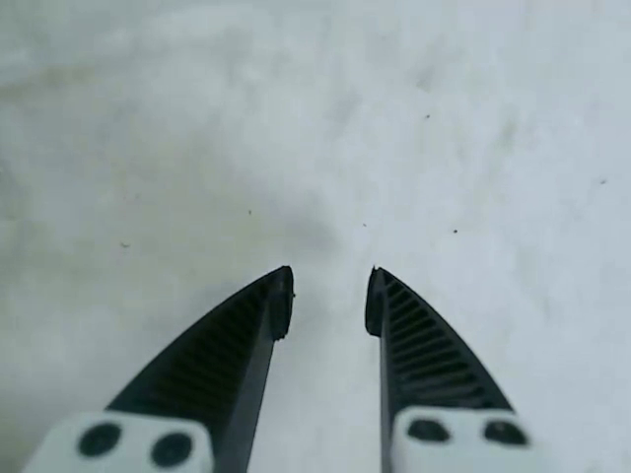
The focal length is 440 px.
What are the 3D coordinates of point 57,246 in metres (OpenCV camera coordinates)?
(-0.089, 0.003, 0.149)

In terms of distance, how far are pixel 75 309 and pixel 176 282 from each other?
0.035m

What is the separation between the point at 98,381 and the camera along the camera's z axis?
15.6cm

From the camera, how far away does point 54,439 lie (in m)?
0.072

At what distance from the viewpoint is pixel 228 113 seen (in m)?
0.153

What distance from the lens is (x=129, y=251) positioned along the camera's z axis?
15.3 centimetres

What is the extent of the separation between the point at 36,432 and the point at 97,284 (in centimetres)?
5.7

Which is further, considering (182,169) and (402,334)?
(182,169)

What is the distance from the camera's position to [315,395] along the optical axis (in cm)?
16.9

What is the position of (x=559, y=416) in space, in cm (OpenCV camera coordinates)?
(9.8, 7.5, 18.6)

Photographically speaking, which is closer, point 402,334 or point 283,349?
point 402,334

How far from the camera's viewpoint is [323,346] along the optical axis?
0.167 meters

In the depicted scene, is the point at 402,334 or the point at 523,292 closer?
the point at 402,334

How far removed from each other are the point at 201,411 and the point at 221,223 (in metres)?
0.082

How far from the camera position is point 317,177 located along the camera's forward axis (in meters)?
0.160

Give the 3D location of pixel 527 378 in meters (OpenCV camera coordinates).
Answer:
(0.083, 0.058, 0.181)

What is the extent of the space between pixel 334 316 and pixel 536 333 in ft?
0.273

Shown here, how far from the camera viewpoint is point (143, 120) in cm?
14.9

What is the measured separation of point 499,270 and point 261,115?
0.353ft

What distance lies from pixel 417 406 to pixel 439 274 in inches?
3.62

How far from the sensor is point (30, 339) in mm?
151
